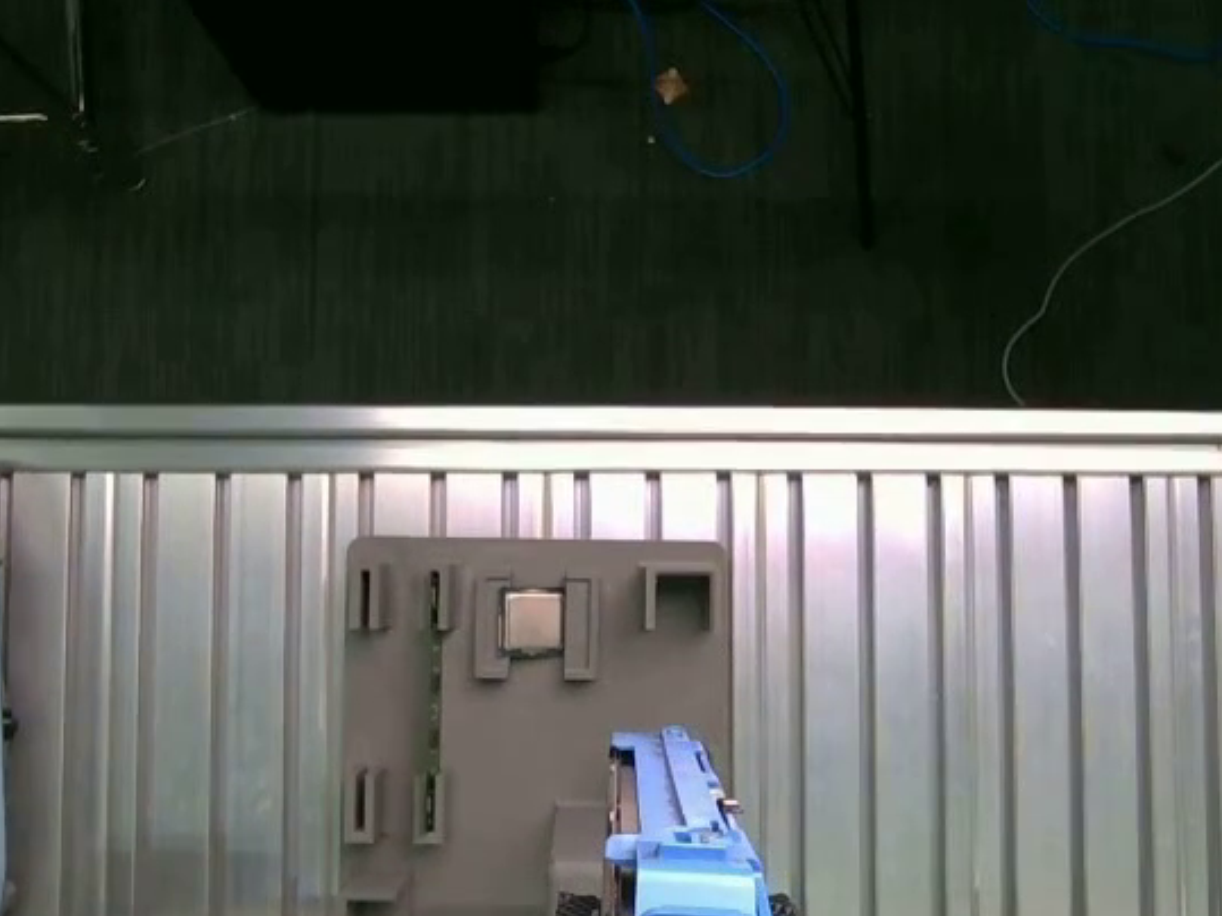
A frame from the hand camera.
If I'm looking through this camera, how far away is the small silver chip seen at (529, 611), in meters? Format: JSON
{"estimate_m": 0.477}
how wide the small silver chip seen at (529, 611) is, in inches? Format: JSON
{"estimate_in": 1.2}
